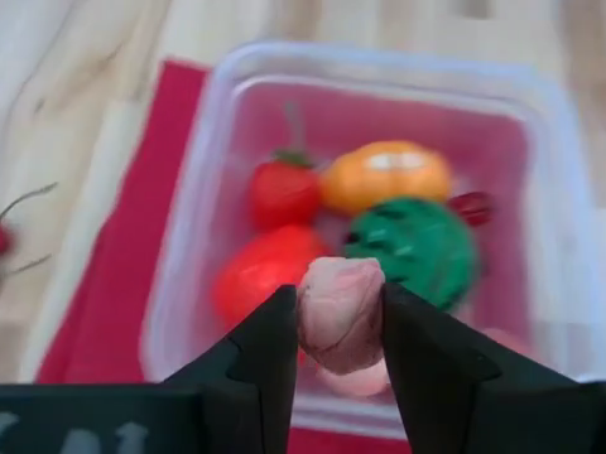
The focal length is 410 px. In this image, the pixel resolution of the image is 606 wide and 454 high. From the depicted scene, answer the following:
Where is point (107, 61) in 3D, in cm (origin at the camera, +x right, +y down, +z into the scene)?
(-13.8, -11.7, 28.6)

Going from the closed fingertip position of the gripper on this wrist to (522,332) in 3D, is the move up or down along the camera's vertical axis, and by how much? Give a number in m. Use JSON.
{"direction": "down", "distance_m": 0.029}

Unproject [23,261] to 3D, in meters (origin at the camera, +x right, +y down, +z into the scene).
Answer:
(-0.158, 0.020, 0.227)

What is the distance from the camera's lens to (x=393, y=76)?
20.4 cm

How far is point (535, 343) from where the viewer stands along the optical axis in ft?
0.715

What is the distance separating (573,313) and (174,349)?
0.205m

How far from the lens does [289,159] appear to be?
214 millimetres

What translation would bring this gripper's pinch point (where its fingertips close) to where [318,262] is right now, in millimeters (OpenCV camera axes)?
(-5, -10, 6)

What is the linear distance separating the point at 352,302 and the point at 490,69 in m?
0.163

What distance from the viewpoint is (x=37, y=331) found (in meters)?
0.213

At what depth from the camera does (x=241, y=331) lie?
7.7 cm

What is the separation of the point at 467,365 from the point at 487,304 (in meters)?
0.169

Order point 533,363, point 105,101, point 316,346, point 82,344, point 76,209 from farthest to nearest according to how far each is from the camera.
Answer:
point 105,101 > point 76,209 > point 82,344 > point 316,346 > point 533,363

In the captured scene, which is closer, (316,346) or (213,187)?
(316,346)

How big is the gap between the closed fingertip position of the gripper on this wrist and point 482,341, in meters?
0.044

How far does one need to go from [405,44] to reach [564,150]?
15.7 cm

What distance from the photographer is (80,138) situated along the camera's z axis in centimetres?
26.1

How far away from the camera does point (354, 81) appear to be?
0.678ft

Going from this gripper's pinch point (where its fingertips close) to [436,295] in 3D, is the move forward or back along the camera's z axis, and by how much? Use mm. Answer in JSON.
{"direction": "forward", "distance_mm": 57}

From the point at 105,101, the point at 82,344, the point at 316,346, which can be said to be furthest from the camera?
the point at 105,101

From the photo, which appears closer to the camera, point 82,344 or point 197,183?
point 197,183

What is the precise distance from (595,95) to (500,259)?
6.66 inches

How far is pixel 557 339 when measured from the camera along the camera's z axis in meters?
0.218

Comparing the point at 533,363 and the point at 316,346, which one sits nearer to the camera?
the point at 533,363

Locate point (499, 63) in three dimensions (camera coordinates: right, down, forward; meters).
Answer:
(0.143, -0.119, 0.299)

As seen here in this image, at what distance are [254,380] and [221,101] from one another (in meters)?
0.156

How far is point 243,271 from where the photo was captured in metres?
0.176
